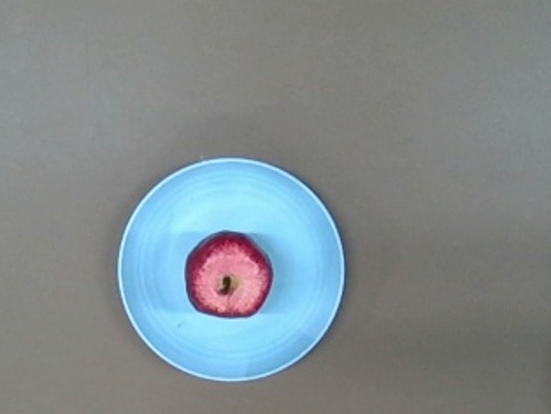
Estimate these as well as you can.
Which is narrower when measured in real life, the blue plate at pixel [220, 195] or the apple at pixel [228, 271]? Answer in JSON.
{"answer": "apple"}

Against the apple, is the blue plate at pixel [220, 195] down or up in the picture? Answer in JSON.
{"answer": "up"}

